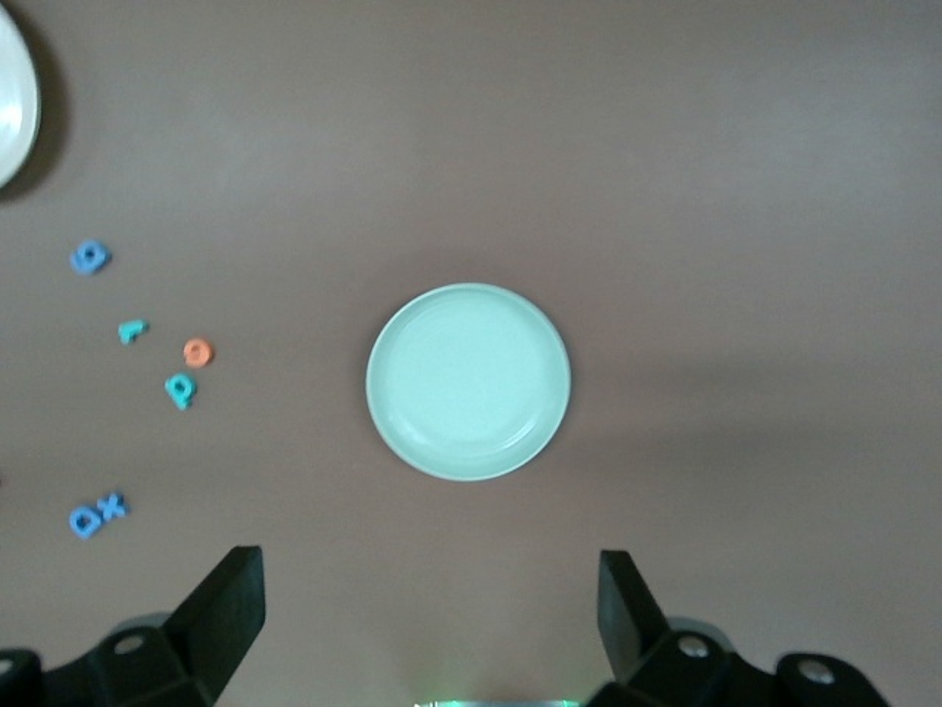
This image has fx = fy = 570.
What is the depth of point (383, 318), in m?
0.57
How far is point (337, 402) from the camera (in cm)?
58.8
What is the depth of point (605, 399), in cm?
58.6
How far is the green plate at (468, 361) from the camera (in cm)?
56.1
